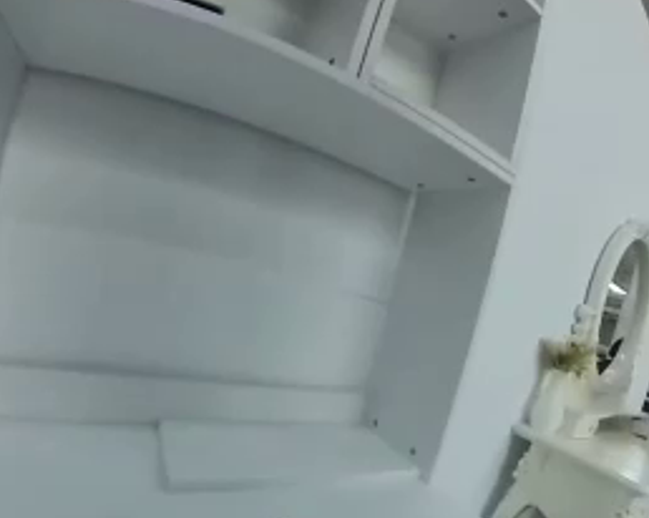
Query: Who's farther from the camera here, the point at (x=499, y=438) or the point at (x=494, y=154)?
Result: the point at (x=499, y=438)
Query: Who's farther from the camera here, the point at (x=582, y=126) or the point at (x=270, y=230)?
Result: the point at (x=582, y=126)
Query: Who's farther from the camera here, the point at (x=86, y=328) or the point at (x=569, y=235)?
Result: the point at (x=569, y=235)
